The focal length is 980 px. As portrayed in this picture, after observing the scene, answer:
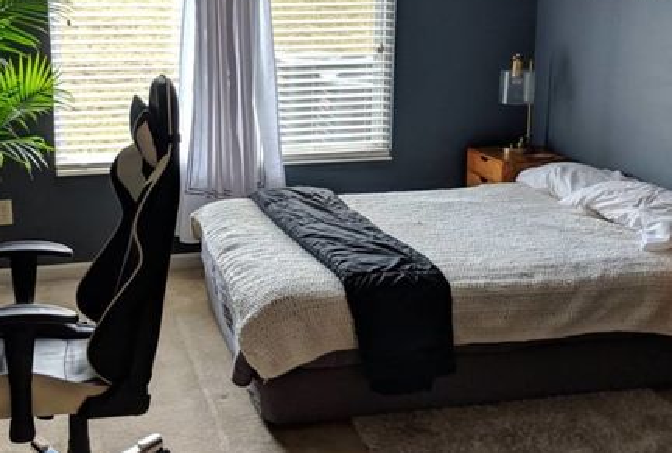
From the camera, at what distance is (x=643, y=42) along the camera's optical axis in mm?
4602

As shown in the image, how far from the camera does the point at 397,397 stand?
3491mm

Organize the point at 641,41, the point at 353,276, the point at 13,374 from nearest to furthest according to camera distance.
the point at 13,374, the point at 353,276, the point at 641,41

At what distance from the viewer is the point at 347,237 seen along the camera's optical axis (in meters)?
3.76

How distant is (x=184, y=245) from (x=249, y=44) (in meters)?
1.11

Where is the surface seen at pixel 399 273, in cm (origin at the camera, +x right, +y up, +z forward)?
(21, -16, 340)

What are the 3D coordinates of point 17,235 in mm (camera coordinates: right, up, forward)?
(-1593, -48, 4831)

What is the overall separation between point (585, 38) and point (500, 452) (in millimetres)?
2564

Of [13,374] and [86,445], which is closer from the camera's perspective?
[13,374]

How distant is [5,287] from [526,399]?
2.58 meters

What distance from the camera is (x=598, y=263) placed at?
3635 mm

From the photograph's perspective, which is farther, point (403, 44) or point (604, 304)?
point (403, 44)

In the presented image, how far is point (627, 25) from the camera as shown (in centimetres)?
470

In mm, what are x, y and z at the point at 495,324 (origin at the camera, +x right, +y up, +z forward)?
(549, -337, 3449)

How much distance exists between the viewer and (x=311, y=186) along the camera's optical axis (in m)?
5.33

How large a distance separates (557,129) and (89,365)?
138 inches

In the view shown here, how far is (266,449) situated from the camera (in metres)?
3.28

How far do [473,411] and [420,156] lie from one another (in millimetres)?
2175

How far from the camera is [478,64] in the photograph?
5.41 meters

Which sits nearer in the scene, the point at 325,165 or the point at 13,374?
the point at 13,374

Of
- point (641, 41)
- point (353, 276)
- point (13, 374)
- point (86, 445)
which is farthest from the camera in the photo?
point (641, 41)

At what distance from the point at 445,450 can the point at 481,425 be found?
229 mm

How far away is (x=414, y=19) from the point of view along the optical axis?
5.23m
